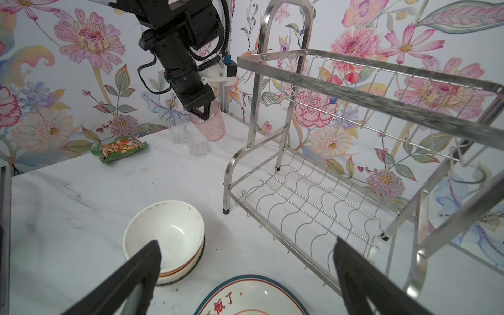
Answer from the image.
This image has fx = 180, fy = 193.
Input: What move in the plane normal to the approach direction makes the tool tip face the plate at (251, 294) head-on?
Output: Right: 0.012 m, down: 0.246 m.
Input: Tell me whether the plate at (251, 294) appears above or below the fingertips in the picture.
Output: Below.
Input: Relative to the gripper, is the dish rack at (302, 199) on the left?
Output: Nope.
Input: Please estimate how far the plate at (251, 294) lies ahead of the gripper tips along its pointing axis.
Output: 0.098 m.
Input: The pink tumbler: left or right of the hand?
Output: Left.
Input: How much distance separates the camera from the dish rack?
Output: 0.493 m.
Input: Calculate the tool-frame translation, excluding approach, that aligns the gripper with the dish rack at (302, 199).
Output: Right: 0.163 m, down: 0.252 m.
